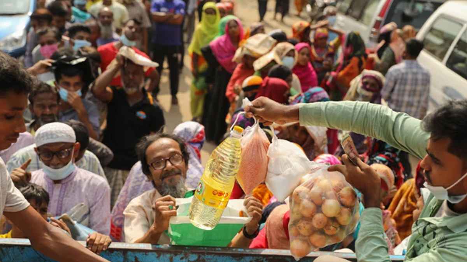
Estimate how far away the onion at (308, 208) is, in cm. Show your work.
Edge pixels: (307, 199), (307, 217)
Physical size ≈ 7.3 cm
Size in pixels = 217 − 199 = 18 px
Focal length ≈ 570 px
Distance from the camera = focal length × physical size / size in pixels = 570 × 7.3 / 18 = 231.2 cm
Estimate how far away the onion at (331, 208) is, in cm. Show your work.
Edge pixels: (321, 207), (340, 207)
Physical size ≈ 7.7 cm
Size in pixels = 340 − 321 = 19 px
Distance from the camera = focal length × physical size / size in pixels = 570 × 7.7 / 19 = 231.0 cm
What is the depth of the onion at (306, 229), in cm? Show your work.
Edge pixels: (297, 228), (313, 228)
Physical size ≈ 6.6 cm
Size in pixels = 313 − 297 = 16 px
Distance from the camera = focal length × physical size / size in pixels = 570 × 6.6 / 16 = 235.1 cm
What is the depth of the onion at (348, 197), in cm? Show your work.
Edge pixels: (347, 186), (347, 207)
Physical size ≈ 8.4 cm
Size in pixels = 207 − 186 = 21 px
Distance from the camera = focal length × physical size / size in pixels = 570 × 8.4 / 21 = 228.0 cm
